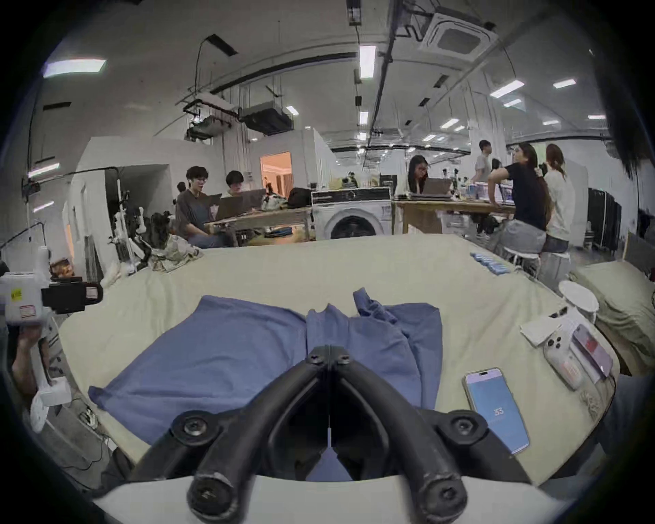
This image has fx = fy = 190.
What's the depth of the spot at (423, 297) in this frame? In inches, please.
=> 17.0 in
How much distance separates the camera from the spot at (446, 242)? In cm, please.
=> 85.5 cm
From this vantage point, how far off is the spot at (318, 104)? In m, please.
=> 5.978 m
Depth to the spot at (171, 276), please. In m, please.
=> 0.732 m
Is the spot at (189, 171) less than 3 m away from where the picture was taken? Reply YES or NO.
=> YES
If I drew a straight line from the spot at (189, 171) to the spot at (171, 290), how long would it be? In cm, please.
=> 155.9 cm
